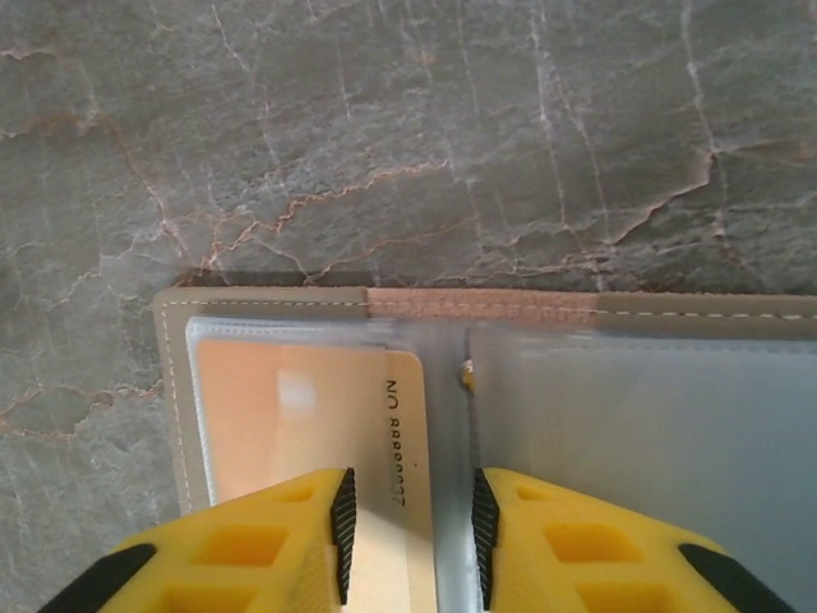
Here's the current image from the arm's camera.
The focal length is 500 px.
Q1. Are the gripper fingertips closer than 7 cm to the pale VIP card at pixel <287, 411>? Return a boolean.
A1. true

